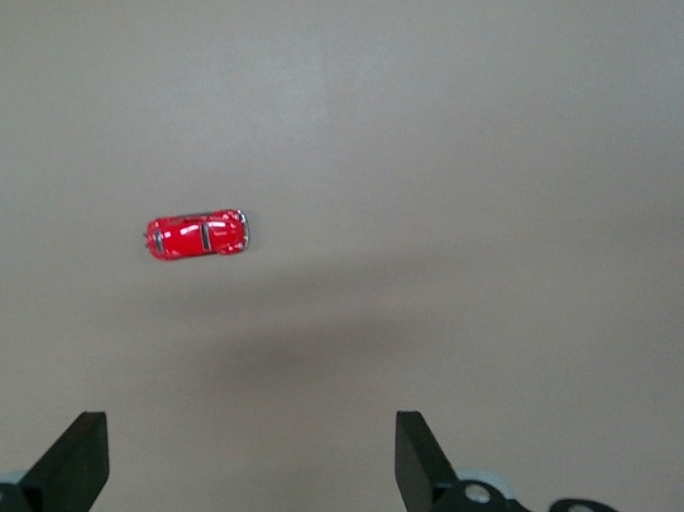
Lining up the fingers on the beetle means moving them 0.056 m to the left and 0.037 m up.
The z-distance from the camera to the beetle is 0.506 m.
